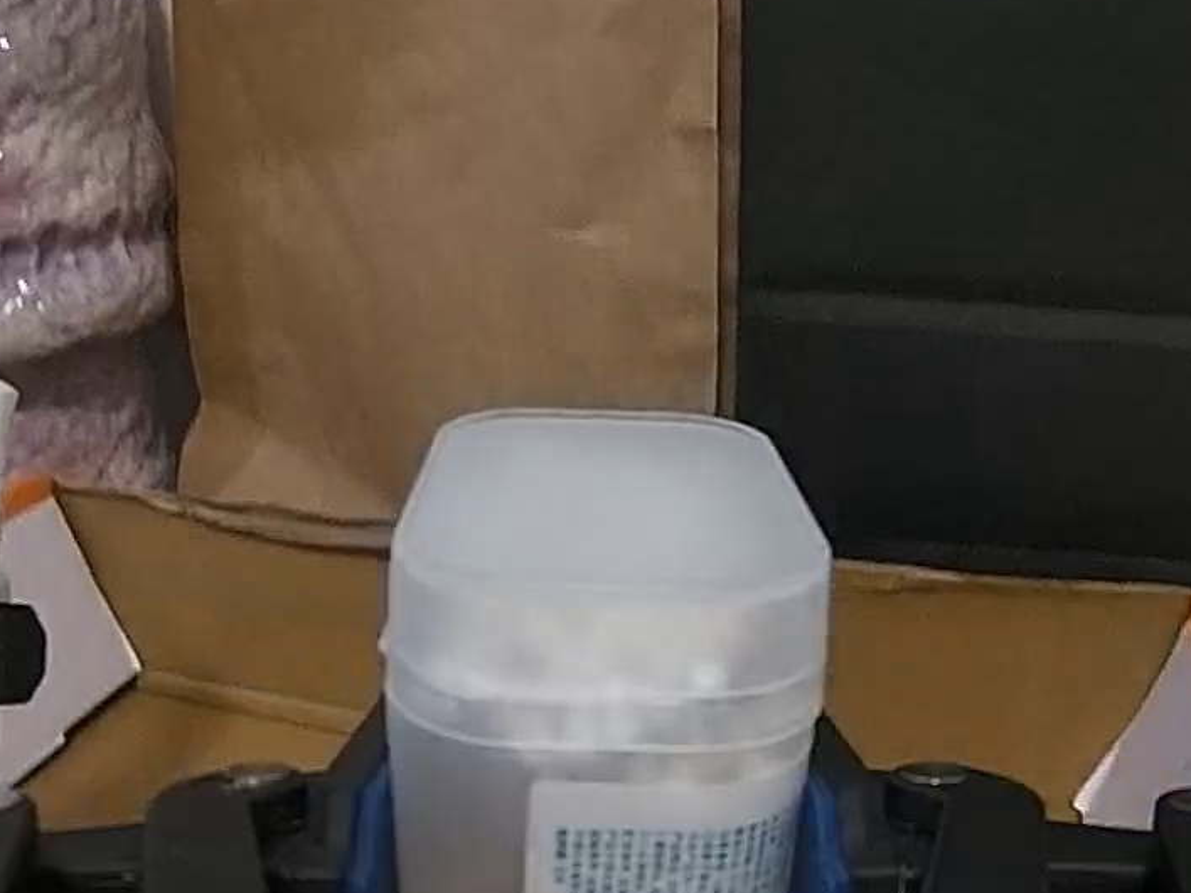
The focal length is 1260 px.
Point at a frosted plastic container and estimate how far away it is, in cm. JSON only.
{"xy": [607, 593], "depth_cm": 9.8}
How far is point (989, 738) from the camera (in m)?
0.30
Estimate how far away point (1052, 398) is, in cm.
30.1
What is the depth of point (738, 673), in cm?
9.8
